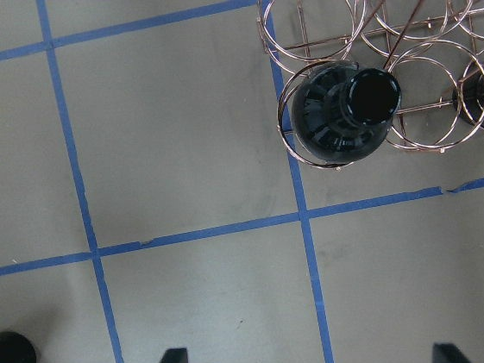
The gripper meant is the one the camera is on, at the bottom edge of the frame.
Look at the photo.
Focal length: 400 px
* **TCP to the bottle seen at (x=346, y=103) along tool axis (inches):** 1.4
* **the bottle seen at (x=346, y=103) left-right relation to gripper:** right
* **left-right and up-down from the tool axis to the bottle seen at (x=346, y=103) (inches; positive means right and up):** 0.8, 4.1
